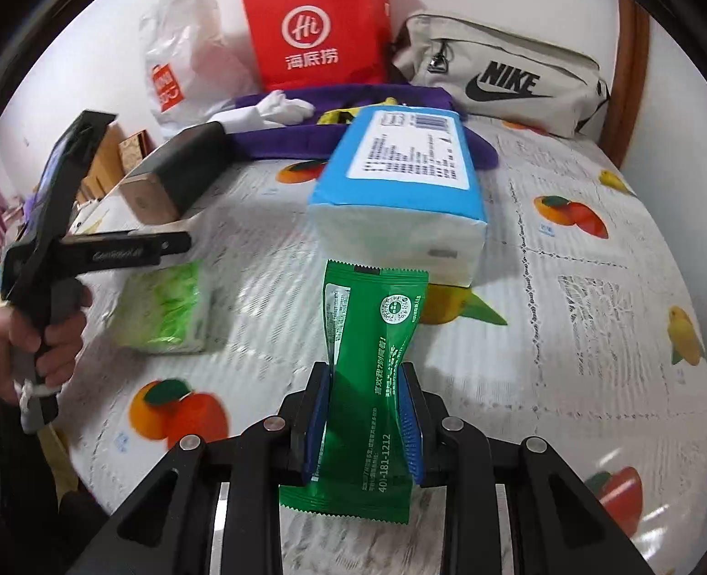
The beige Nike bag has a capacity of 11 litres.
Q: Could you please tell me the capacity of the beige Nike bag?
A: 11 litres
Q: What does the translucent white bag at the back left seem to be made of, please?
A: Thin plastic
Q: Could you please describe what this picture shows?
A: A black gripper holds a green packet over a table with a fruit-patterned cover, with a blue and white pack, bags and other items on it, while a hand holds another black device at the left.
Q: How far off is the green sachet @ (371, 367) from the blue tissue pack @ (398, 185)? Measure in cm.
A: ~8.9 cm
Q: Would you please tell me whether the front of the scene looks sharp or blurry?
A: The front of the scene looks fairly sharp.
